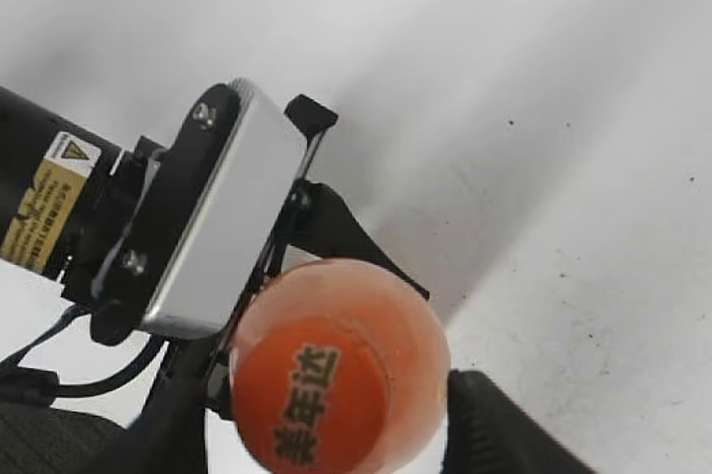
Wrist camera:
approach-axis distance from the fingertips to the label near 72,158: 0.128 m.
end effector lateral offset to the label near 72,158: 0.084 m left.
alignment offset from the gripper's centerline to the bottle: 0.002 m right / 0.013 m up.
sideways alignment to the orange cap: 0.003 m left.
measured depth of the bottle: 0.118 m.
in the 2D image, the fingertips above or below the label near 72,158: Below.
